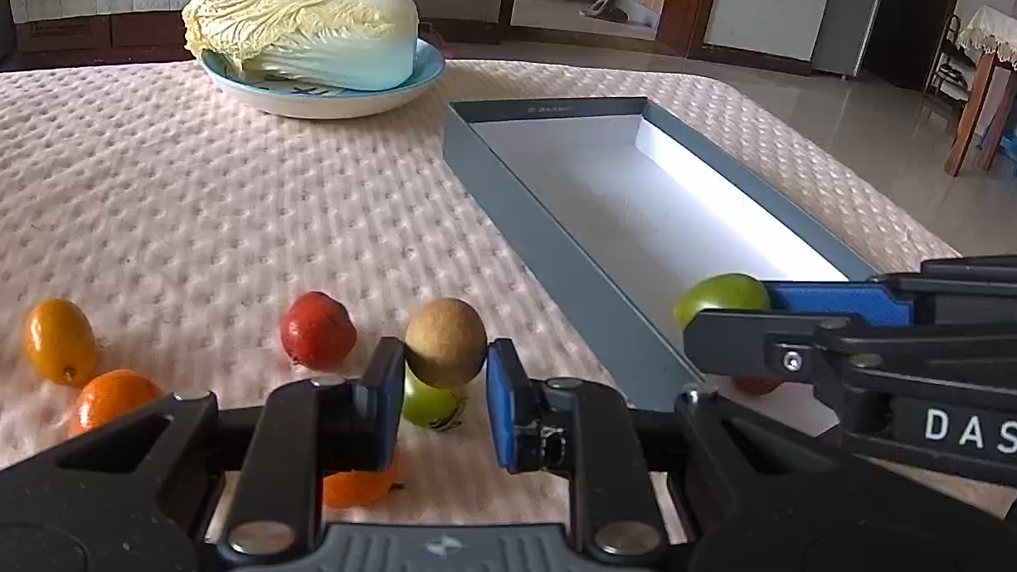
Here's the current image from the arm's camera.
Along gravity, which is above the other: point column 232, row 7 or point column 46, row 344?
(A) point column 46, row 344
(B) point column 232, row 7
B
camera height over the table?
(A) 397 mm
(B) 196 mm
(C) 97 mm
B
